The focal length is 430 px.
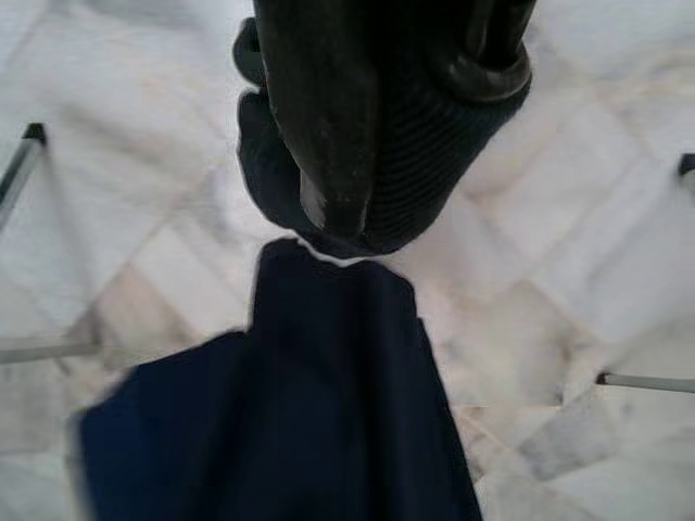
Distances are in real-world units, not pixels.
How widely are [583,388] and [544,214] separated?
1.472 feet

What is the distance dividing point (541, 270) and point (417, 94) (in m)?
0.858

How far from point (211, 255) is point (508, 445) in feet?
2.686

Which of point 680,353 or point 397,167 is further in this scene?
point 680,353

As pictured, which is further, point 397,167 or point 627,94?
point 627,94

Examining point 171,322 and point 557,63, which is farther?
point 171,322

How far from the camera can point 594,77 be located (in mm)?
694

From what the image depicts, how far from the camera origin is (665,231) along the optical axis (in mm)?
830

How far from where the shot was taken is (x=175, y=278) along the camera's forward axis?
0.811 meters

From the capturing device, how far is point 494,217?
31.15 inches

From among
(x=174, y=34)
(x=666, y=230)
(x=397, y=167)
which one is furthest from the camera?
(x=666, y=230)

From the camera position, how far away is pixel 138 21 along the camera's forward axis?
642 millimetres

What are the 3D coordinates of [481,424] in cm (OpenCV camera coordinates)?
(30.7, 37.0, 100.6)

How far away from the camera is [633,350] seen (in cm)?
94.0

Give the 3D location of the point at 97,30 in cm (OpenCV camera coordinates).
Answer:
(-37.9, -35.3, 64.9)

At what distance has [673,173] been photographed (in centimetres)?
77.8

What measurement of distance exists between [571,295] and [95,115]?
929 millimetres

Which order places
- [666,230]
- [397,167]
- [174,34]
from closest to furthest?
[397,167]
[174,34]
[666,230]

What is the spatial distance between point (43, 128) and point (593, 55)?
2.906 ft

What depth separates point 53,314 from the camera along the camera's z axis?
2.753 ft

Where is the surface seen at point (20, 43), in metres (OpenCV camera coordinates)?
(-0.502, -0.338, 0.660)

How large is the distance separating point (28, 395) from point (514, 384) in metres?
1.044

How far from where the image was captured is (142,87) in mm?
682
